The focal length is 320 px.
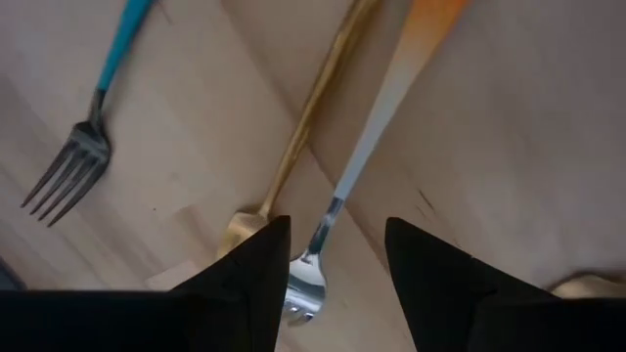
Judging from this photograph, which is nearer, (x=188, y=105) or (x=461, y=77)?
(x=461, y=77)

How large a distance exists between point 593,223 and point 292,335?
0.15m

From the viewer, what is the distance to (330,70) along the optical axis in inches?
4.60

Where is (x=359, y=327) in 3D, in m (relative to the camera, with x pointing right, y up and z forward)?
(0.023, -0.077, 0.164)

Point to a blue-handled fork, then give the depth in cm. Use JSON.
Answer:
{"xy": [84, 147], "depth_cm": 15.3}

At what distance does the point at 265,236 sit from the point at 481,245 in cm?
9.6

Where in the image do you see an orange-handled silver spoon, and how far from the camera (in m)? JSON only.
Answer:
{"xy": [377, 127], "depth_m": 0.117}

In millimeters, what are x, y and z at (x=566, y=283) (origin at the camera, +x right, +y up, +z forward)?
(104, -43, 129)

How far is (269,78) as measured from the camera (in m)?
0.12

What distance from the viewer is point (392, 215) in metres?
0.14

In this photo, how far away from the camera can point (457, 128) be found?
0.12m

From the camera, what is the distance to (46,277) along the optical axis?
0.21m

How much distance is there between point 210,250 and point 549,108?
15.9cm

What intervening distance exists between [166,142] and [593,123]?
16.7 centimetres

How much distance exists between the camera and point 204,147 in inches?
5.59

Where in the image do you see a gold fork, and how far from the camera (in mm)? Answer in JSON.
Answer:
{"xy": [308, 116], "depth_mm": 125}

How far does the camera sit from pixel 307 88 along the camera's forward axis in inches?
4.80

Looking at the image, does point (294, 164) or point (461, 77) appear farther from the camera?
point (294, 164)

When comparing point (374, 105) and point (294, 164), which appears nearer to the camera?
point (374, 105)

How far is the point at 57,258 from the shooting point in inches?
7.72
